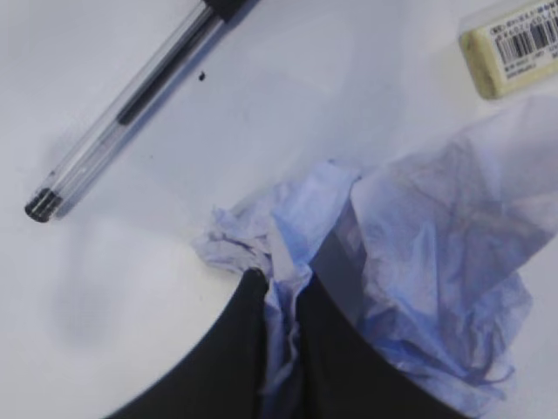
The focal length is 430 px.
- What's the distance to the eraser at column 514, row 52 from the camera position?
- 0.127 m
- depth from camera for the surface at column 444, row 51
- 0.137 m
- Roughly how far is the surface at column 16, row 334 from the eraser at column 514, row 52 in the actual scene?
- 0.184 m
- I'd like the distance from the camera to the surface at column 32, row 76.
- 0.135 m
